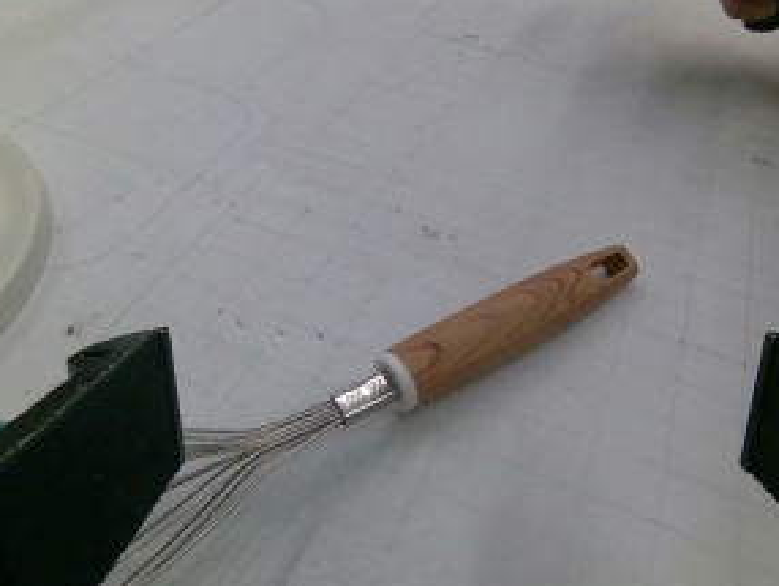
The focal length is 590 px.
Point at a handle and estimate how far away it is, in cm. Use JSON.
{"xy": [510, 322], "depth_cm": 20.6}
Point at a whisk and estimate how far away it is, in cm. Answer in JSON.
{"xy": [469, 342], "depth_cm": 19.7}
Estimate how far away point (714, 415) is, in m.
0.211
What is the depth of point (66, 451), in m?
0.067
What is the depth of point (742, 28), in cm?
44.0
